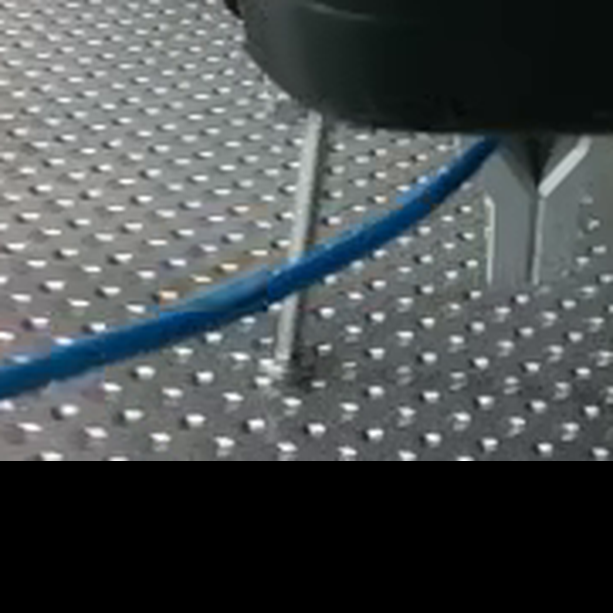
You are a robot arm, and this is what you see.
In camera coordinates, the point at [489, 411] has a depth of 36 centimetres.
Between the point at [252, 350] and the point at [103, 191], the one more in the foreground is the point at [252, 350].
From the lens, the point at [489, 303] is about 41 centimetres away.
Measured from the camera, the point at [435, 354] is 39 centimetres away.
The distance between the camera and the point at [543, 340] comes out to 40 centimetres.
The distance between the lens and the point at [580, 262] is 44 centimetres.
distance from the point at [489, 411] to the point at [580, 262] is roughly 11 centimetres
